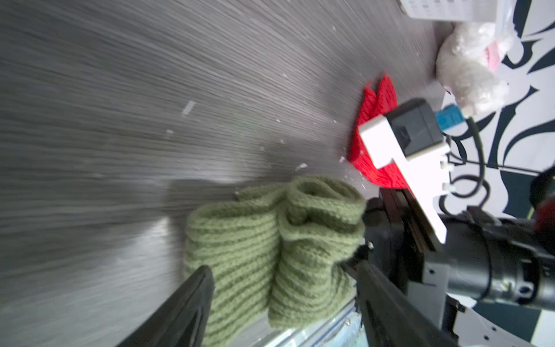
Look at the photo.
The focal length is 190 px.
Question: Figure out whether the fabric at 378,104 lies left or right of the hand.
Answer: Right.

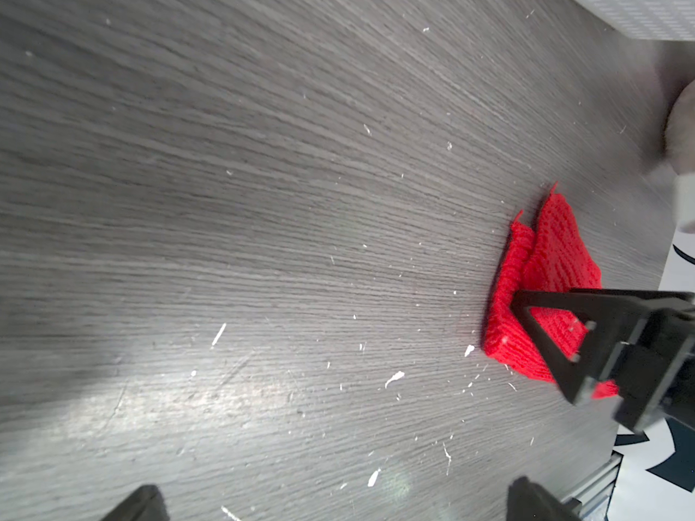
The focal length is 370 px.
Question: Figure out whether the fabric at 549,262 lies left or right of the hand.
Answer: Right.

